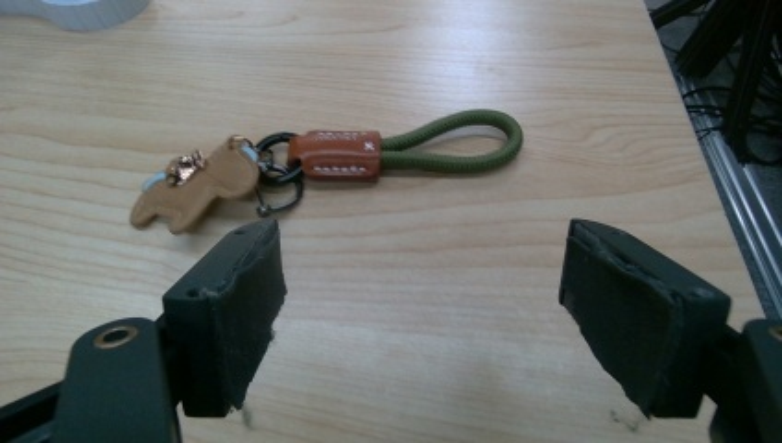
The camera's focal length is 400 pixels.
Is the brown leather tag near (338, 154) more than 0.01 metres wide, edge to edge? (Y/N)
Y
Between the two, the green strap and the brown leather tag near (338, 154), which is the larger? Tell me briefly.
bigger is the green strap
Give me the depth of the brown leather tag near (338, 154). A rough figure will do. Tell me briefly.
0.17 metres or so.
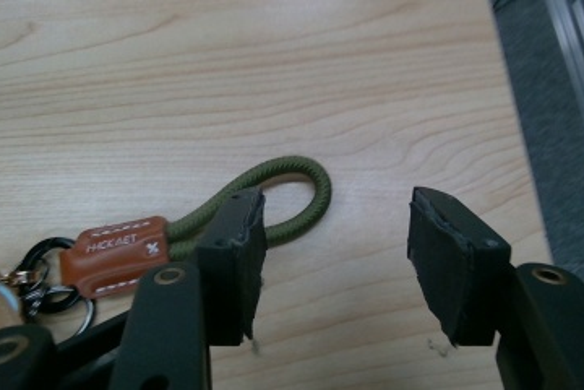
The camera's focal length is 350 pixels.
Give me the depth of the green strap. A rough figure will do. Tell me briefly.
0.13 metres or so.
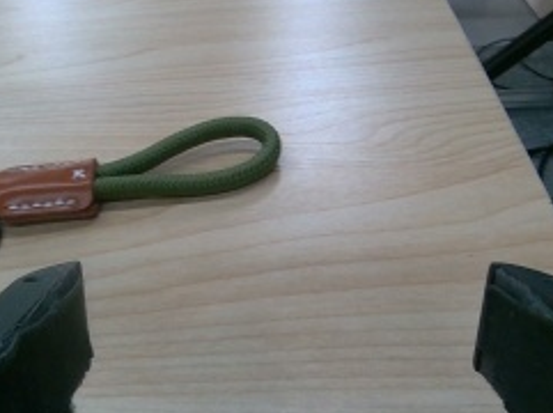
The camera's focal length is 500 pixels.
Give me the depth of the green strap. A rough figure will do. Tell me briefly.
0.17 metres or so.
